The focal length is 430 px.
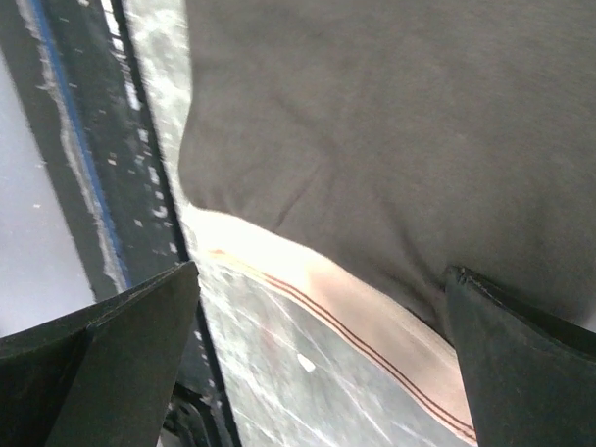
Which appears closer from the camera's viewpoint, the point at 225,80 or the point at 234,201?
the point at 225,80

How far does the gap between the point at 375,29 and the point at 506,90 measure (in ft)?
0.147

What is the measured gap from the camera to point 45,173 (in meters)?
0.302

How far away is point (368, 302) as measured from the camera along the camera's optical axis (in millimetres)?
174

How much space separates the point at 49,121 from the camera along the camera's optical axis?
269 mm

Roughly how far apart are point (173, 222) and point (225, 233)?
41mm

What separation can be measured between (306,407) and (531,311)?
168 millimetres

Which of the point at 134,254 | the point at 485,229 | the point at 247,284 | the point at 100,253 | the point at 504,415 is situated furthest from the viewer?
the point at 100,253

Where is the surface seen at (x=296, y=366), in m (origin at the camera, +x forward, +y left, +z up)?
(0.226, 0.000, -0.075)

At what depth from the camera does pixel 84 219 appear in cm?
29.3

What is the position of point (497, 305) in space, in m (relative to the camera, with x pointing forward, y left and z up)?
(0.101, -0.049, -0.020)

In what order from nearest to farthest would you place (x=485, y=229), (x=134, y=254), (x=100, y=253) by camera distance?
1. (x=485, y=229)
2. (x=134, y=254)
3. (x=100, y=253)

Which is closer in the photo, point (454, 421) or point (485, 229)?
point (485, 229)

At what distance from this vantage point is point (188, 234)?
0.238 meters

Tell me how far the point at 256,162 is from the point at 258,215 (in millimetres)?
24

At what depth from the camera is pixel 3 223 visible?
39.5cm

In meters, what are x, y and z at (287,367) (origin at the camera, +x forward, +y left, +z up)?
(0.231, 0.005, -0.077)

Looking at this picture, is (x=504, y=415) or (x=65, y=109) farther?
(x=65, y=109)

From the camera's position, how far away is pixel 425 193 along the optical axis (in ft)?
0.459

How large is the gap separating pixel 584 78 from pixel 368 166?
7.0 centimetres

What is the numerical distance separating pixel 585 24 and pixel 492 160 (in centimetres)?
4.1

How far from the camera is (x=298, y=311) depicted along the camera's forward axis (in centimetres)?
20.7

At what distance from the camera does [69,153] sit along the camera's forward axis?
26.6 cm
